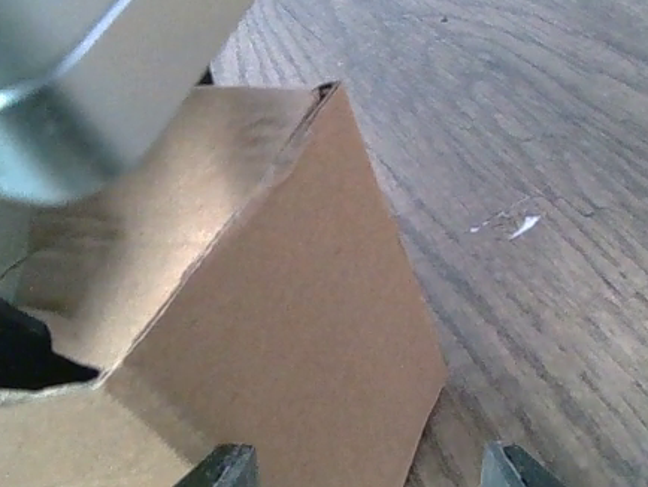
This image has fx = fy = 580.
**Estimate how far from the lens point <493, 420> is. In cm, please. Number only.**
15.9

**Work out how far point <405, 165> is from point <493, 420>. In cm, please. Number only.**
11.5

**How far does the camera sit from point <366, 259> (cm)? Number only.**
12.2

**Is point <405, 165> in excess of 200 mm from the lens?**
Yes.

